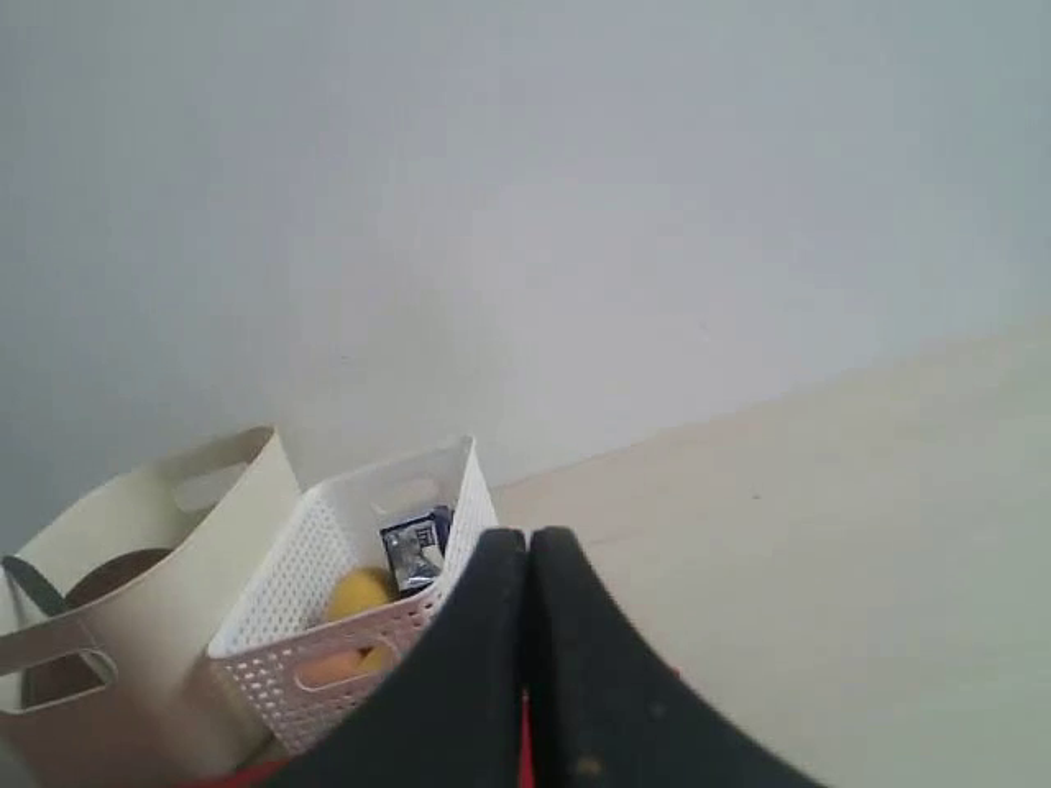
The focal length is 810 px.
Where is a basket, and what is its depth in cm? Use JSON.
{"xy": [268, 624], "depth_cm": 52.0}
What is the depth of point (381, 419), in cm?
71.2
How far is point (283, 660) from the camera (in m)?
0.447
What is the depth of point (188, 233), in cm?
65.4
